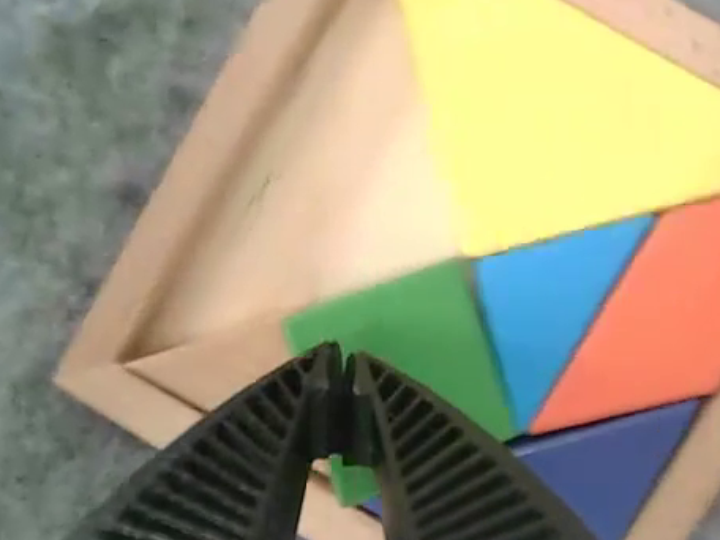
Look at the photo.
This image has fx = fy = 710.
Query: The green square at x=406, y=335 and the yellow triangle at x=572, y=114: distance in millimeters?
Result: 51
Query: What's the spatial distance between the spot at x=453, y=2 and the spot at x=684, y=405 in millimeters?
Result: 86
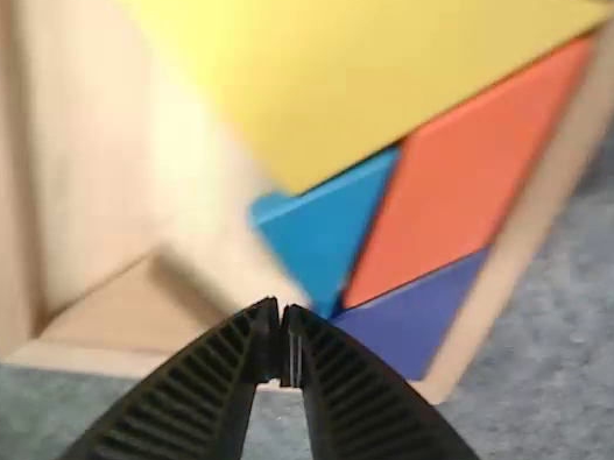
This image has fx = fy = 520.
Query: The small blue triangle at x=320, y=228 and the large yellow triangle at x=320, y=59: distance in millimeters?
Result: 36
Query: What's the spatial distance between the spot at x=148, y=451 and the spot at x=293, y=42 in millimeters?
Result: 71
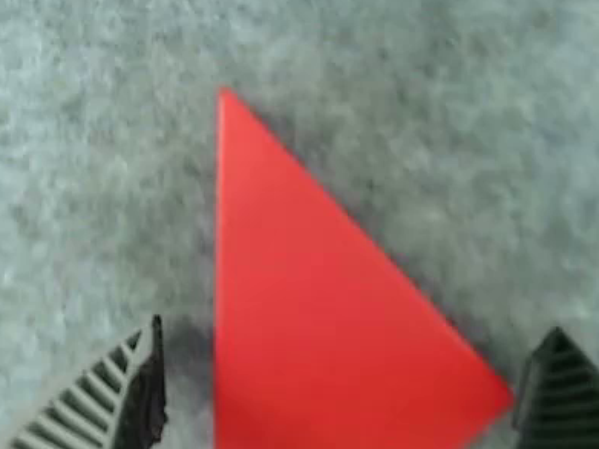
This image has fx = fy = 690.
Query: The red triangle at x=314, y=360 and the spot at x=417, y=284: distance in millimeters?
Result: 25
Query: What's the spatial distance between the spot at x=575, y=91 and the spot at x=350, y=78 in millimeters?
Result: 37
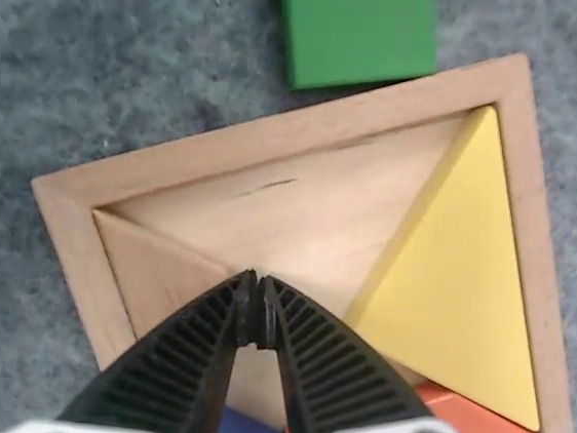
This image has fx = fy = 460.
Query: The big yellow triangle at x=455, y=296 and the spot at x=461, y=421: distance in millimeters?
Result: 38
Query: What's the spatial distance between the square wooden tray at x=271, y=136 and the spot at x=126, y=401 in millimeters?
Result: 65
